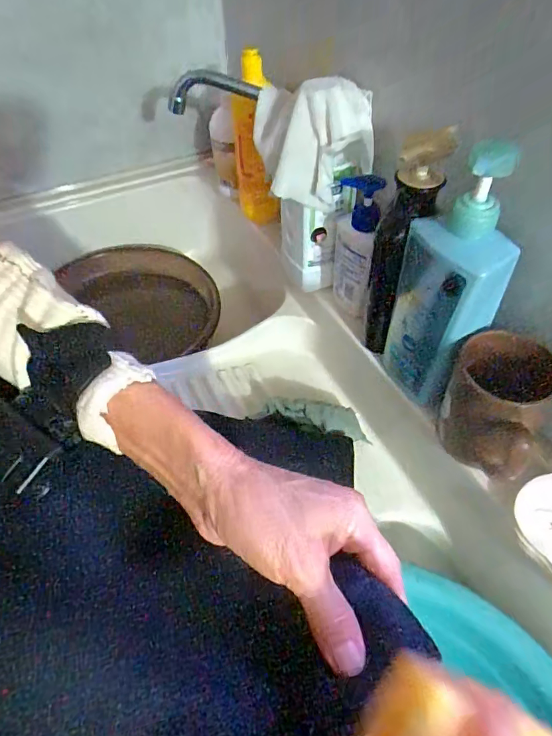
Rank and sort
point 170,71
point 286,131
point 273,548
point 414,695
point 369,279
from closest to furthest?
point 414,695
point 273,548
point 286,131
point 369,279
point 170,71

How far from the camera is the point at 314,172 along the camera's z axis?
0.484m

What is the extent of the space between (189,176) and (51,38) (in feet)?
0.915

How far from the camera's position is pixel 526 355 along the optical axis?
15.32 inches

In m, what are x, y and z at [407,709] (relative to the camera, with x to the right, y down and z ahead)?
(0.046, 0.119, 0.157)

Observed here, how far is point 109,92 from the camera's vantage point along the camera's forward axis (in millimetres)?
785

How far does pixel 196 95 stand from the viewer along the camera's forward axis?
78.9 centimetres

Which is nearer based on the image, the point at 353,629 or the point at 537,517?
the point at 353,629

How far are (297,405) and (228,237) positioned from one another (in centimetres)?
45.6

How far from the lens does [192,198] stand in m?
0.848

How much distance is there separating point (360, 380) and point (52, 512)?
0.500m

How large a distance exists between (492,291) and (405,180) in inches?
4.94

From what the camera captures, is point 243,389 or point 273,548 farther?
point 243,389

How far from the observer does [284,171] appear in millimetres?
484

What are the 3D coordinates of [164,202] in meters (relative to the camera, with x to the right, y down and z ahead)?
(-0.210, -0.312, 0.854)

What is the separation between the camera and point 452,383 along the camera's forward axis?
42.7 centimetres

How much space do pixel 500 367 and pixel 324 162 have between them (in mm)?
271

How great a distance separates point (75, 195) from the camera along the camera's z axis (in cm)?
80.9

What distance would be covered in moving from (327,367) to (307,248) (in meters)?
0.202

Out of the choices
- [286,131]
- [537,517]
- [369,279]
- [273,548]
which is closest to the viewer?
[273,548]

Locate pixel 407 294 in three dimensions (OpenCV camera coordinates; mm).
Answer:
(130, -73, 448)

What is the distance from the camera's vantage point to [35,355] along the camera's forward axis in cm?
24.2

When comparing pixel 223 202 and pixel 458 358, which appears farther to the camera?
pixel 223 202
